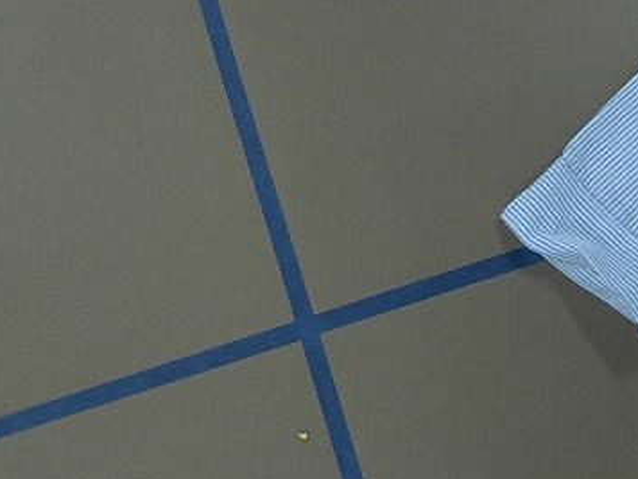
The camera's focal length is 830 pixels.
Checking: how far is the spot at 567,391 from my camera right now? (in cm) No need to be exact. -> ~41 centimeters
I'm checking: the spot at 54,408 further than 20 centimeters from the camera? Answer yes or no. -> Yes
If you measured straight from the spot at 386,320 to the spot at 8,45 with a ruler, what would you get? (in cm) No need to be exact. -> ~25 centimeters
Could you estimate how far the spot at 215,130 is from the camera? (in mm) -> ~442 millimeters
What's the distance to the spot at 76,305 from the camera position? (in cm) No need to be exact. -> ~44 centimeters
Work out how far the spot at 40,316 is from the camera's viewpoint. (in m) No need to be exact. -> ~0.45 meters
